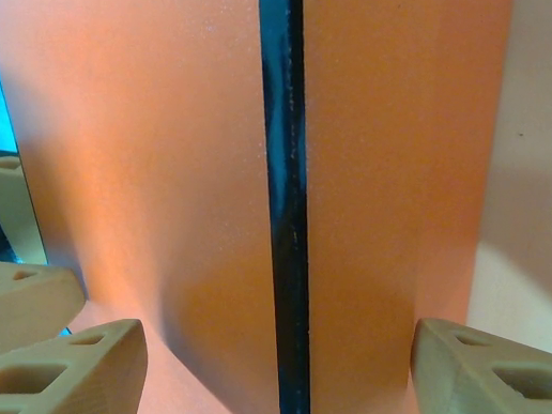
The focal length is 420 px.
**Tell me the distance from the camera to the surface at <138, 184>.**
8.5 cm

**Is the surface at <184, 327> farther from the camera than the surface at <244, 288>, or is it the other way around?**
The surface at <184, 327>

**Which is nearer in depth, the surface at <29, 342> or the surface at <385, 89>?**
The surface at <385, 89>

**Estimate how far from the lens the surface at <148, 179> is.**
8.1 cm

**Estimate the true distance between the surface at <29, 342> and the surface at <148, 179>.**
8.0 cm

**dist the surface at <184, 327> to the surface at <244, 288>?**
2.8 cm

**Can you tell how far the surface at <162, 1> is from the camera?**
6.1 cm

